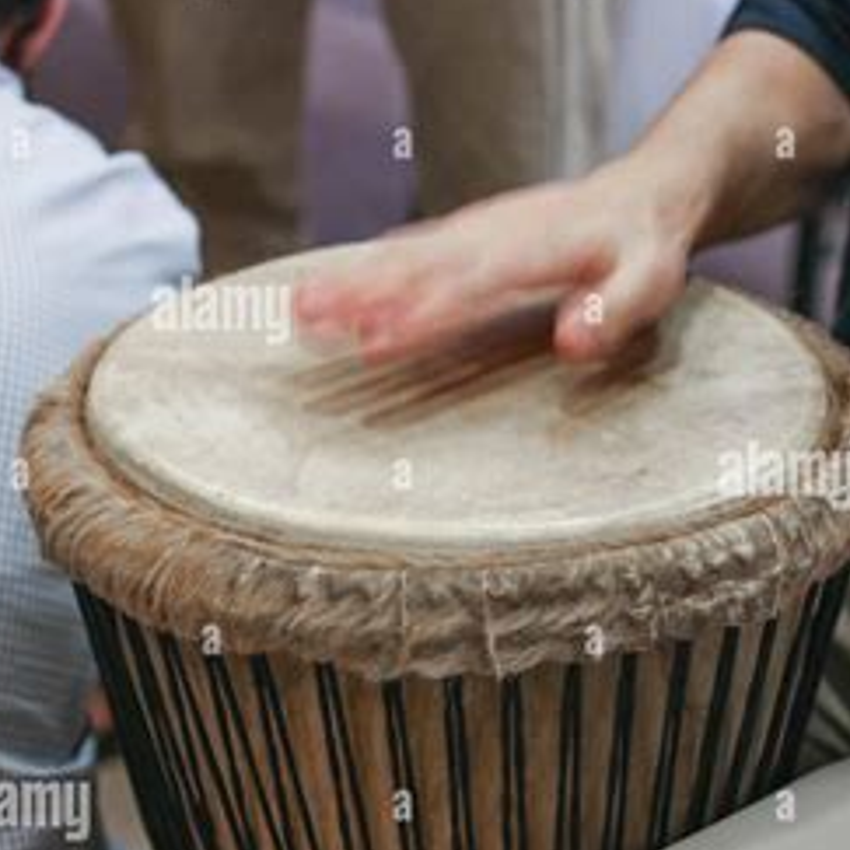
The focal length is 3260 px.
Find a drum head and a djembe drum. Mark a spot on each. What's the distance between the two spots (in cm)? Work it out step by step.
Drum head: pixel (449, 425), depth ≈ 137.7 cm
Djembe drum: pixel (445, 620), depth ≈ 128.1 cm
Offset in the image plane ≈ 8.1 cm
Depth offset = 137.7 - 128.1 = 9.6 cm
Straight-line distance = √(offset in the image plane² + depth offset²) = √(8.1² + 9.6²) = 12.6 cm
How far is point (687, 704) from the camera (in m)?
1.392
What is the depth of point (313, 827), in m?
1.411
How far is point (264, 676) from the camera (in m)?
1.344
